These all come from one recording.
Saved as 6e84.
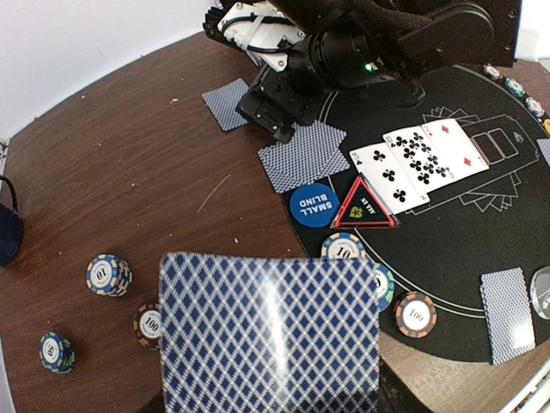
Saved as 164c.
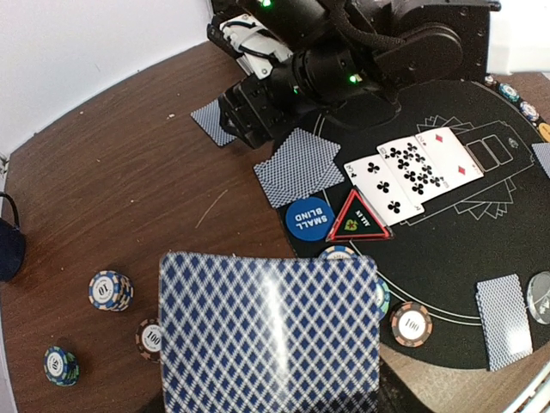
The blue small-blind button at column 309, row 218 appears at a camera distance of 29.0 cm.
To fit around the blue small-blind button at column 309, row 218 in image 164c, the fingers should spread 4.7 cm.
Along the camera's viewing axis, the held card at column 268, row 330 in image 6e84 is 7.0 cm out.
